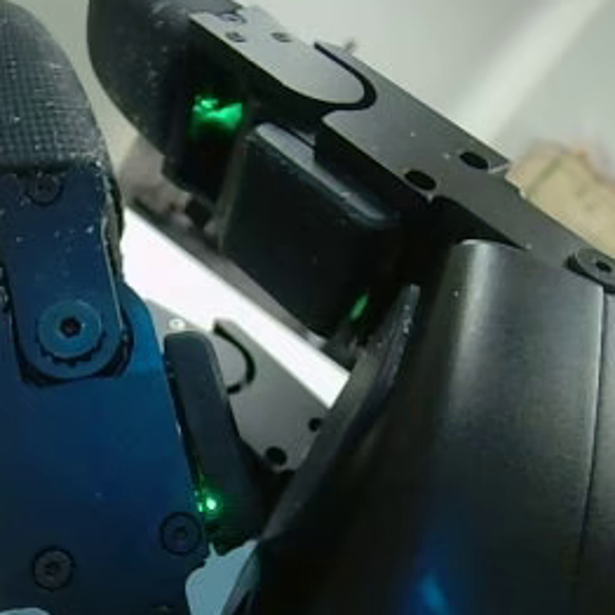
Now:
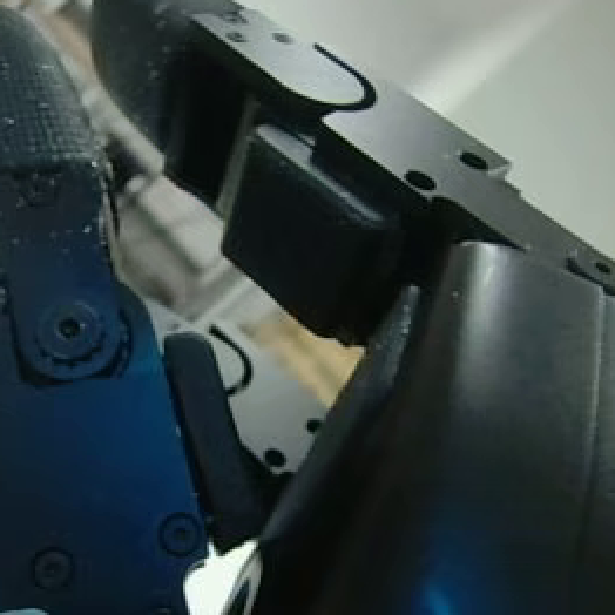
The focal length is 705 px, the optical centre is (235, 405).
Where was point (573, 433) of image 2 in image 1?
on the gripper
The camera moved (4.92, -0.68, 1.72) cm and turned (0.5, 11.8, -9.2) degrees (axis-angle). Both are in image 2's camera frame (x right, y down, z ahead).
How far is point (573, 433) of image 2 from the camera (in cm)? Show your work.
Same point in image 1: it moves with the camera, so can't triangulate
Depth by eye: about 6.1 cm
